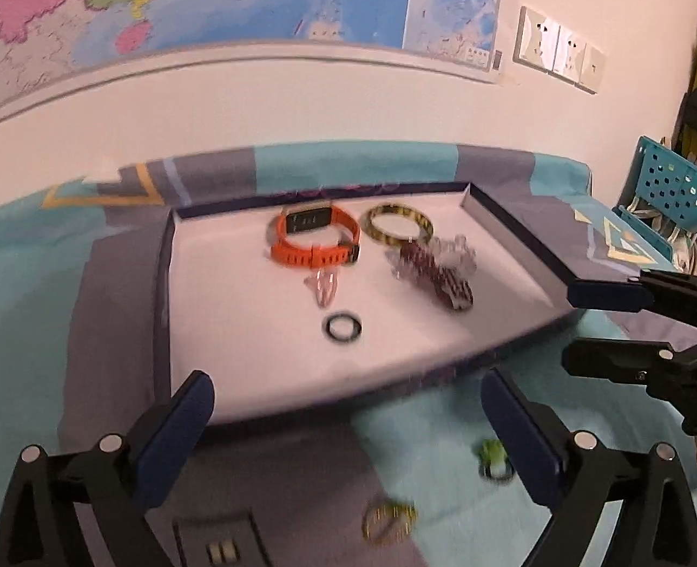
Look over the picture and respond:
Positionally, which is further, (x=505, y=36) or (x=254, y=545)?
(x=505, y=36)

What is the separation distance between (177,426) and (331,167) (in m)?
0.31

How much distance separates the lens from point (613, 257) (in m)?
0.32

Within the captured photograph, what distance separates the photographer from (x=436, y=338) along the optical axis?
0.21 metres

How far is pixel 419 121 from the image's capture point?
0.36 metres

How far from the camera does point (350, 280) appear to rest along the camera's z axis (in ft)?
0.79

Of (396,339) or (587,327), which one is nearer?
(396,339)

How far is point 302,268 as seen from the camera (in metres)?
0.24

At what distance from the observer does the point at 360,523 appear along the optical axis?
0.401 feet

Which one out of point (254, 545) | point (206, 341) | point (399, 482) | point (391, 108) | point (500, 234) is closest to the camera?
point (254, 545)

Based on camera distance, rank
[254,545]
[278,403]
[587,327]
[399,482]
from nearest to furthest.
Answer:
1. [254,545]
2. [399,482]
3. [278,403]
4. [587,327]

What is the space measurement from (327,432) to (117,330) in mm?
150

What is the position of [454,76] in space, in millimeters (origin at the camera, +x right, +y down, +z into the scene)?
(131, -254, 336)

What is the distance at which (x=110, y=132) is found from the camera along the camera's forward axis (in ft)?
0.79

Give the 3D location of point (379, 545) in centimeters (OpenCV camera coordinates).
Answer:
(1.4, 11.7, 11.5)

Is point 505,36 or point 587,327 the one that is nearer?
point 587,327

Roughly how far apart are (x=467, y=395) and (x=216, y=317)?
0.16 metres

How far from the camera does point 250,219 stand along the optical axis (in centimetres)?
26.8

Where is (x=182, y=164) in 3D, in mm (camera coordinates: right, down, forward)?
(-164, -116, 283)

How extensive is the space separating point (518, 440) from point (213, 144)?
0.34m

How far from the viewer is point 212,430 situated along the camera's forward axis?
126 mm

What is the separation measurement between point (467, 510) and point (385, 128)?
14.59 inches

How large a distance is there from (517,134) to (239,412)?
510mm
